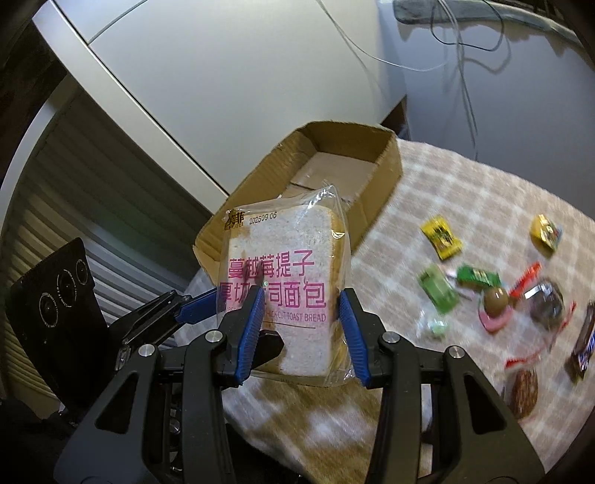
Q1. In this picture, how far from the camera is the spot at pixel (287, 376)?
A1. 0.106 m

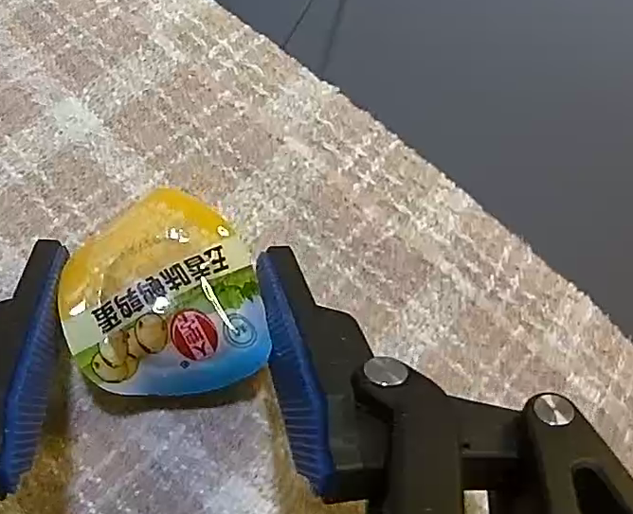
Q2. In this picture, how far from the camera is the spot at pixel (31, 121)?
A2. 0.132 m

